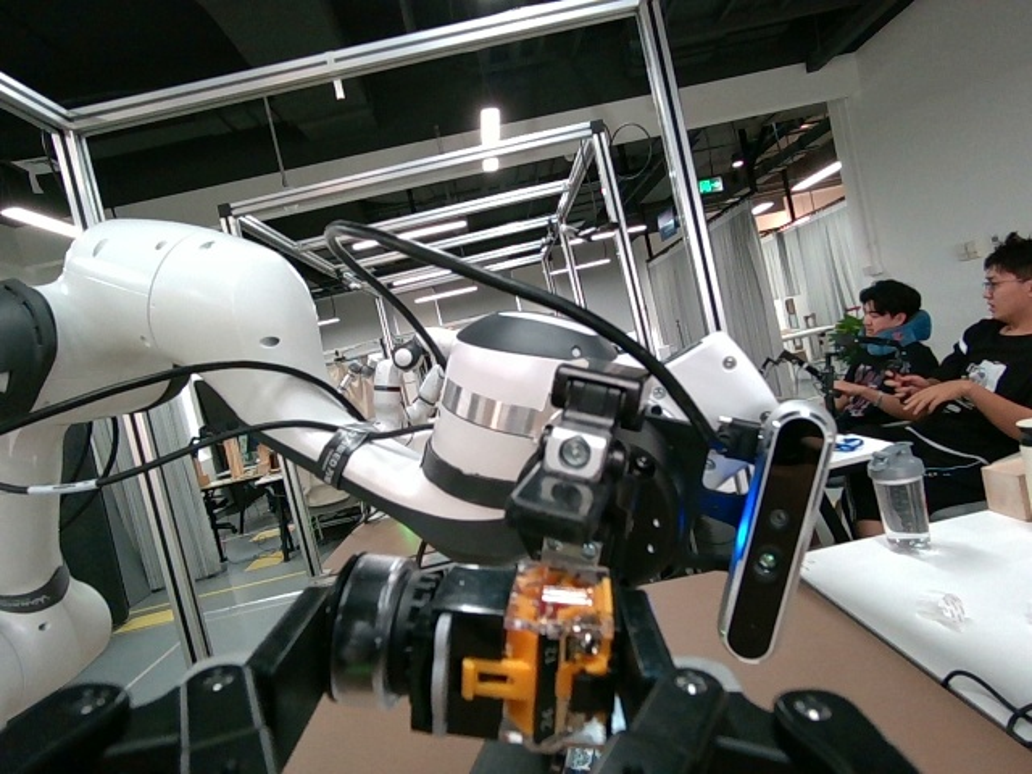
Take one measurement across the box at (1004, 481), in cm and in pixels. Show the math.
Real span ≈ 10.1 cm
Endpoints: (1001, 460), (1011, 516)
Apparent span = √((1011 − 1001)² + (516 − 460)²) = 57 px
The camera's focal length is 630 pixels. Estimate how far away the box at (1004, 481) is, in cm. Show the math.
Depth = focal length × real span / apparent span = 630 × 10.1 / 57 = 111.6 cm
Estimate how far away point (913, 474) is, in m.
1.046
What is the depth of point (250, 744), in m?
0.091
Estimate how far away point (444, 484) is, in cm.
34.6
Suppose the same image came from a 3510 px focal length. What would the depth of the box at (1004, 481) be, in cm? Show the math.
Depth = focal length × real span / apparent span = 3510 × 10.1 / 57 = 621.9 cm
